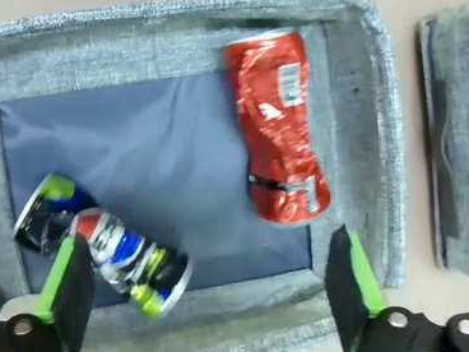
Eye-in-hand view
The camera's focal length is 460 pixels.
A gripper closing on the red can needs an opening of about 40 millimetres.
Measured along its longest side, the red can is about 119 millimetres.
